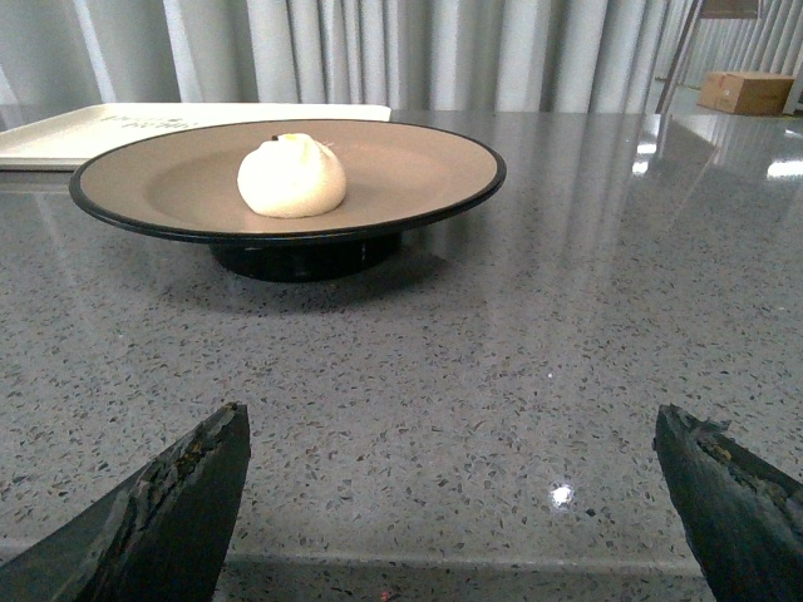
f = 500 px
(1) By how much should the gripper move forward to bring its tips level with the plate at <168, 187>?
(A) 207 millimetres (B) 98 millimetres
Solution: (A) 207 millimetres
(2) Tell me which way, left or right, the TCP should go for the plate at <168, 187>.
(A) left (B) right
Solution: (A) left
